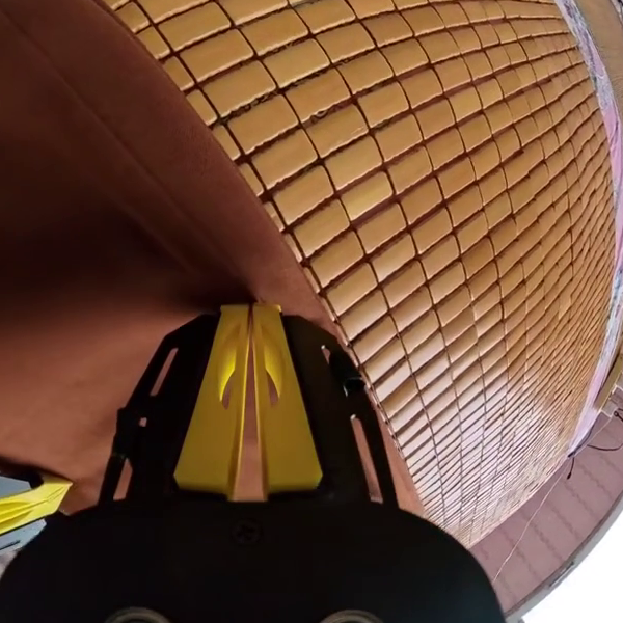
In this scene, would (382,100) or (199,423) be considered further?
(382,100)

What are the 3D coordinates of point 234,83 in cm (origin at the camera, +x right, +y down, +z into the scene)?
(-3.5, -12.2, 12.3)

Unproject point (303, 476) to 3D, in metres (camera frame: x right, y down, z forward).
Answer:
(0.000, 0.038, 0.062)

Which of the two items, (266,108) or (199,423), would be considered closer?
(199,423)

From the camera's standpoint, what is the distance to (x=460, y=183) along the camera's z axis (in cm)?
19.8

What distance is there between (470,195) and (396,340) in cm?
12.7

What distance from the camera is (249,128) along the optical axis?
0.14 metres

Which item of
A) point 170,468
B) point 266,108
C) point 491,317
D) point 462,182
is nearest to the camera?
point 170,468

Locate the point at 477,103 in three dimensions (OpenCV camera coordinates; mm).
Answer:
(141, -159, 180)

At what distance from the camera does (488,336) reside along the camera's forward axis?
263 mm

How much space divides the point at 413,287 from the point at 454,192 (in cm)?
7.7

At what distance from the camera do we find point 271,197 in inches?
6.02

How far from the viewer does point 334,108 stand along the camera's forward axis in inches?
5.83

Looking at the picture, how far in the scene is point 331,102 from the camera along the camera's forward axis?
14.6cm

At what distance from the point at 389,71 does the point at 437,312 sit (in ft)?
0.58

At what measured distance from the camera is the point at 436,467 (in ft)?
1.04

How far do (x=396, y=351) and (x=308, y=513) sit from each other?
0.19 meters

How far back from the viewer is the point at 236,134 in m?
0.13

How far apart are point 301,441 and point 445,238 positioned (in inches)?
7.66

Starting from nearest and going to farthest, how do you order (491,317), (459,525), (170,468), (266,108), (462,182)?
1. (170,468)
2. (266,108)
3. (462,182)
4. (491,317)
5. (459,525)

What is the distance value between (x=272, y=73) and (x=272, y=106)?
0.067ft

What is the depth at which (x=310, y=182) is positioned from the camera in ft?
0.52

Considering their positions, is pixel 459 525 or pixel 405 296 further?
pixel 459 525
